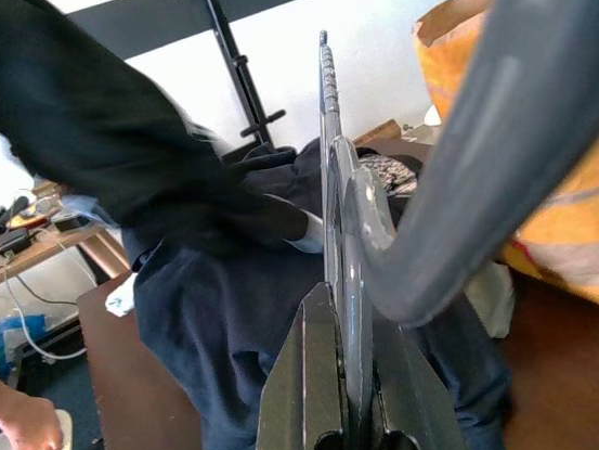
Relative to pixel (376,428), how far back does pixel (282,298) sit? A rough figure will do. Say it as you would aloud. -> Twenty-six centimetres
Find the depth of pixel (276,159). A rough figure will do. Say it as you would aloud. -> Fifty centimetres
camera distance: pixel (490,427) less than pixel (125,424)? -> Yes
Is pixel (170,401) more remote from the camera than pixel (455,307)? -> Yes
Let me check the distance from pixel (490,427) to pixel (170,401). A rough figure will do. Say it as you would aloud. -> Thirty-three centimetres
